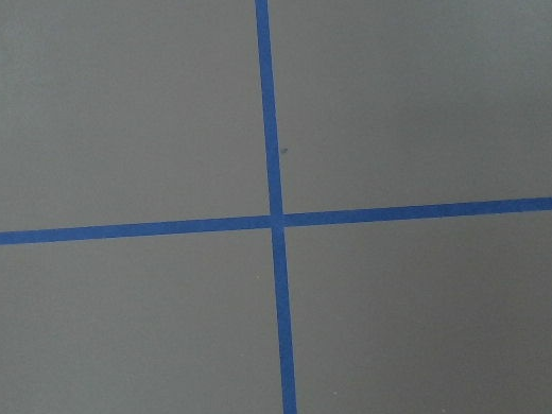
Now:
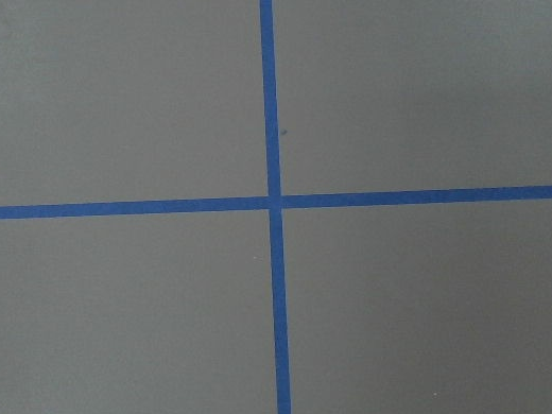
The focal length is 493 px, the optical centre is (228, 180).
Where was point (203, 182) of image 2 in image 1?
[204, 202]
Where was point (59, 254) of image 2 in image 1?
[62, 278]
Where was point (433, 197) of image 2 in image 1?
[435, 212]
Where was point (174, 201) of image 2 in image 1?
[175, 222]
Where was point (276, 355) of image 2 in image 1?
[282, 375]
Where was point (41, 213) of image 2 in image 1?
[43, 238]
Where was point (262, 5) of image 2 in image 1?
[258, 25]
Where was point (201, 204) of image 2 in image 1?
[202, 224]
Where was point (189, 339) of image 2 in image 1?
[194, 361]
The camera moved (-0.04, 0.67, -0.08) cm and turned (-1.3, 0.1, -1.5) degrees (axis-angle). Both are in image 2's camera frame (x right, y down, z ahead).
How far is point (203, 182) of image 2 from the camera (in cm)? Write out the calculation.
Same point in image 1: (204, 202)
Lens distortion: small
With the camera's turn undone = (204, 202) rotated by (1.3, -0.1, 1.5) degrees = (203, 190)
Disparity in y = 190 - 182 = 8 px, too small to triangulate
Estimated depth ~ 38.8 cm
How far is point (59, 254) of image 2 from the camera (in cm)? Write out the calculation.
Same point in image 1: (62, 278)
Lens distortion: small
With the camera's turn undone = (62, 278) rotated by (1.3, -0.1, 1.5) degrees = (59, 262)
Disparity in y = 262 - 254 = 8 px, too small to triangulate
Estimated depth ~ 38.8 cm
